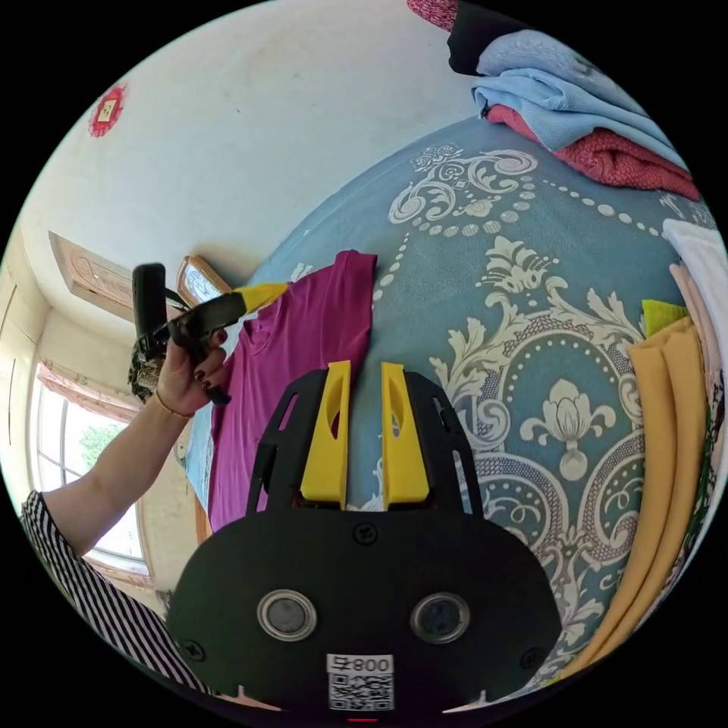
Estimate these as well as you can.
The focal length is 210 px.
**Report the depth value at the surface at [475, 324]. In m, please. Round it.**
0.16m

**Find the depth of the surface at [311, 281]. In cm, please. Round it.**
37cm

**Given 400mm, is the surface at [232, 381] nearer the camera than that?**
nope

